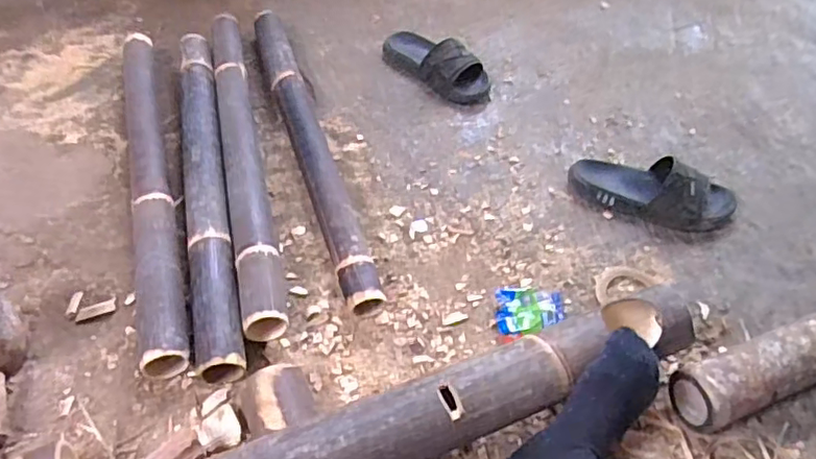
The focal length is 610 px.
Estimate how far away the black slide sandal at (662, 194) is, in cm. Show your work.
Endpoints: (572, 164), (734, 212)
Actual span ≈ 27.2 cm
Span in the image = sqrt((734 - 572)^2 + (212 - 164)^2) = 169 px
Depth = focal length * actual span / span in the image = 610 * 27.2 / 169 = 98.2 cm
